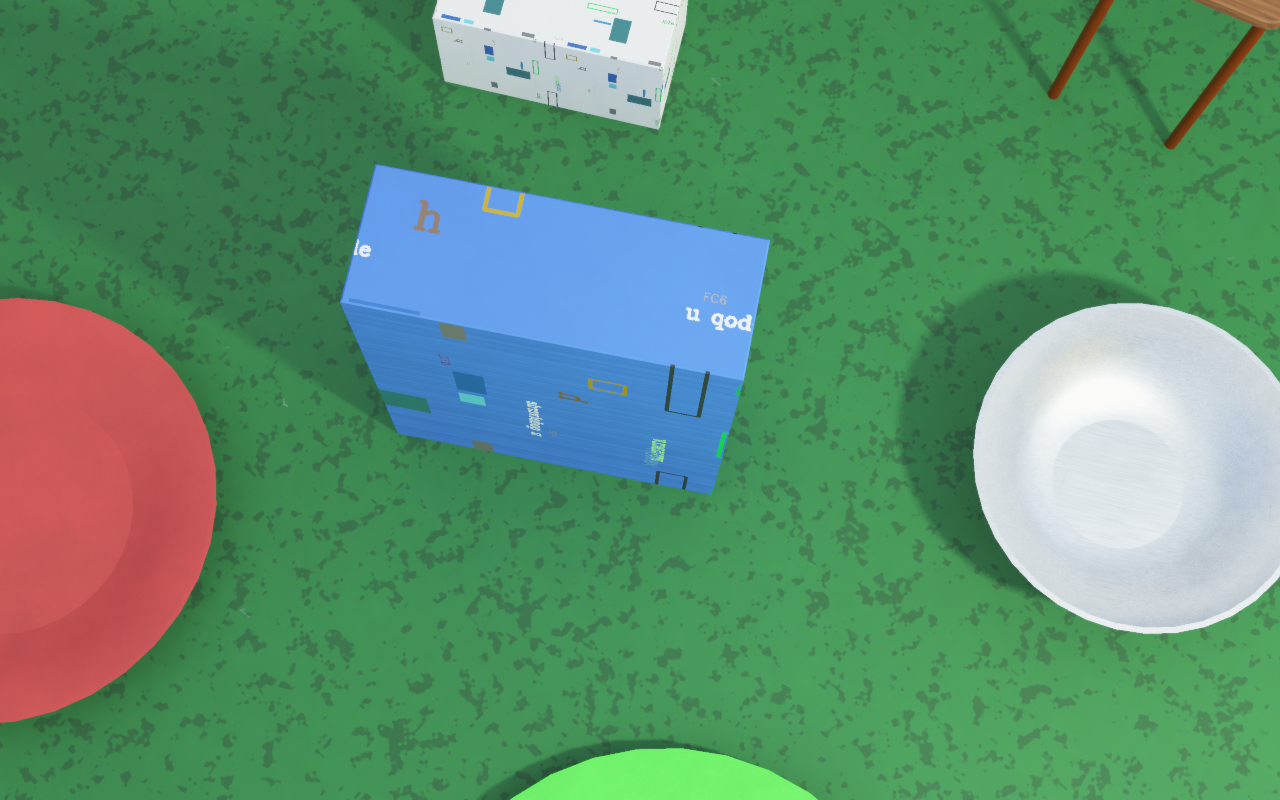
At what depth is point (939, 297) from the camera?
97.7 cm

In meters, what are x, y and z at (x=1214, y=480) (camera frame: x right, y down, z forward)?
(0.307, 0.043, 0.945)

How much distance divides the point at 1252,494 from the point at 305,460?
50.2 cm

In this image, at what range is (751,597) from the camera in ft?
3.052

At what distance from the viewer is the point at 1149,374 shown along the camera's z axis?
953mm

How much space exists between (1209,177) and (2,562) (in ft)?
2.274

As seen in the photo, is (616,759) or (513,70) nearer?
(616,759)

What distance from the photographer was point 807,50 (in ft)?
3.333

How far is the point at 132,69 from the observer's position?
100.4 cm

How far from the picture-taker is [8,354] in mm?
945

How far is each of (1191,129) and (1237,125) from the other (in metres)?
0.027

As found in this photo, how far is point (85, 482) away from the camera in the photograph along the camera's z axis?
93.5 cm

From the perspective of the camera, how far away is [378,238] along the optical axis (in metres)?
0.744

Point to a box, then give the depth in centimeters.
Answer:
[553,326], 73.6 centimeters

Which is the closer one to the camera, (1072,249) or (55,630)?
(55,630)

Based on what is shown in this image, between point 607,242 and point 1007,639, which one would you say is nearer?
point 607,242

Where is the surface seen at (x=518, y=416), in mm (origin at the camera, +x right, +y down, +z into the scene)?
(-59, 8, 863)

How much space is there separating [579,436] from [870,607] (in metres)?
0.185
